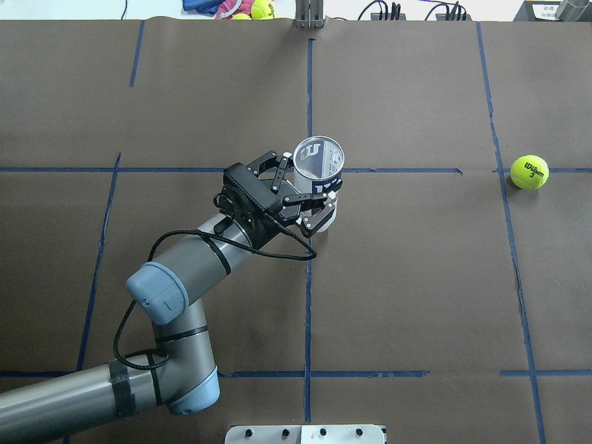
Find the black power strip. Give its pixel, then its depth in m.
(377, 11), 1.149 m
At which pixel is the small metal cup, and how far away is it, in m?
(567, 8), 1.076 m
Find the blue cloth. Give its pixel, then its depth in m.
(210, 7), 1.173 m
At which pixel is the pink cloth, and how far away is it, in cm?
(224, 7), 116.6 cm
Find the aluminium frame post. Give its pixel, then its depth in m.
(309, 13), 0.991 m
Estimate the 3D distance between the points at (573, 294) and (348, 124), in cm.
55.7
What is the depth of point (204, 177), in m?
0.89
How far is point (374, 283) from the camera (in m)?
0.81
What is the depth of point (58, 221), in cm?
85.4
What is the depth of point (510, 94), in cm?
97.2
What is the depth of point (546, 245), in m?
0.84
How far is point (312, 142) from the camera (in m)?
0.67
